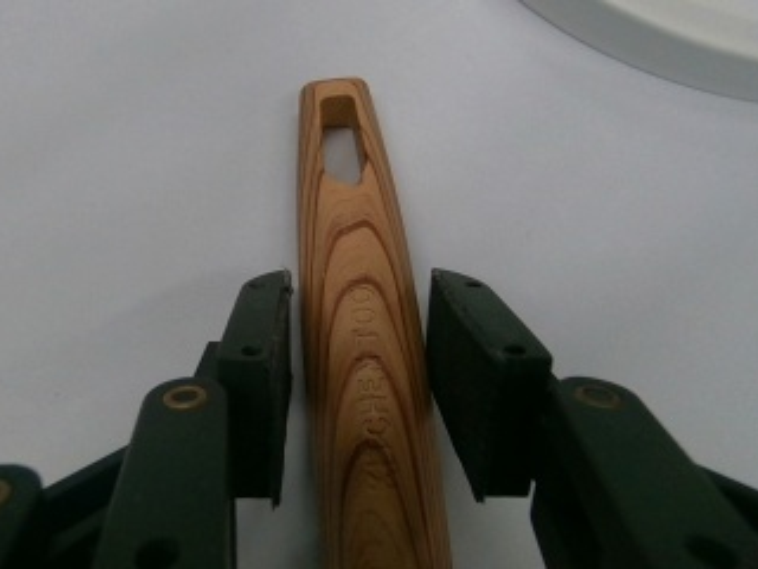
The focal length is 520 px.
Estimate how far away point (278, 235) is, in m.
0.117
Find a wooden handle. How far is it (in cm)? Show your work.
Location: (368, 394)
Endpoints: (303, 333), (419, 320)
Span in pixels = √((419 - 303)² + (333 - 320)²) = 117 px
Real span ≈ 2.0 cm
Depth = focal length × real span / span in pixels = 520 × 2.0 / 117 = 8.9 cm
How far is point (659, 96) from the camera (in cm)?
12.3
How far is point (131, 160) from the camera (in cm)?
12.2
